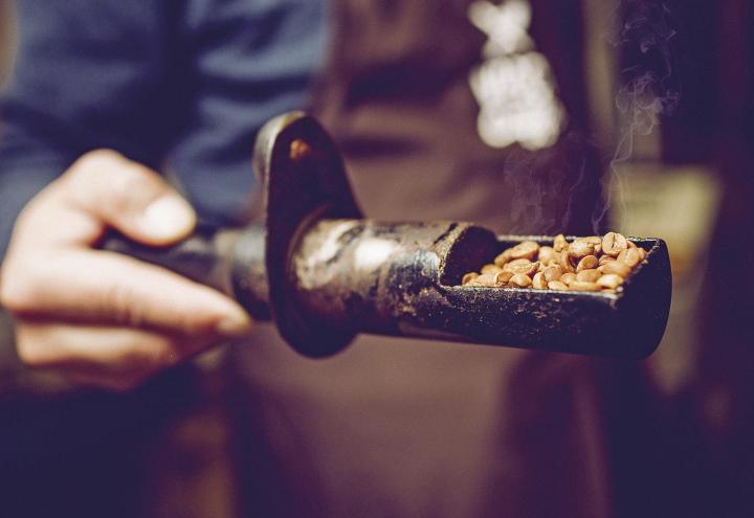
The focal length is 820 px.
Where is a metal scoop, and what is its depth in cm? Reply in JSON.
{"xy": [396, 271], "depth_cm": 27.5}
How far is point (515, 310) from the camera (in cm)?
24.4
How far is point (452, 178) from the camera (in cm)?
48.5
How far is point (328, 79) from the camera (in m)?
0.48
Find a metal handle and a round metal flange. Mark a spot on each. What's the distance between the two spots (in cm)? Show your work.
Metal handle: at (211, 263), depth ≈ 34.8 cm
Round metal flange: at (294, 210), depth ≈ 30.7 cm
Gap across the image ≈ 4.4 cm
Depth gap = 34.8 − 30.7 = 4.1 cm
Total distance = √(gap across the image² + depth gap²) = √(4.4² + 4.1²) = 6.0 cm
